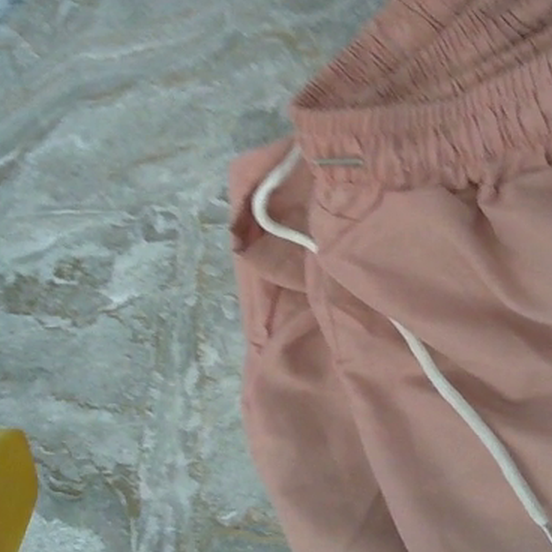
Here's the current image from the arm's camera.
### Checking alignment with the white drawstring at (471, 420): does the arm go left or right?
right

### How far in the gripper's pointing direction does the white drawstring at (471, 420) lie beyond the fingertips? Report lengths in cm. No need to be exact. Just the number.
9

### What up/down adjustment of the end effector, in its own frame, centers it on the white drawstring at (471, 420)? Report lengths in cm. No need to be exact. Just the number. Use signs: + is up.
-8

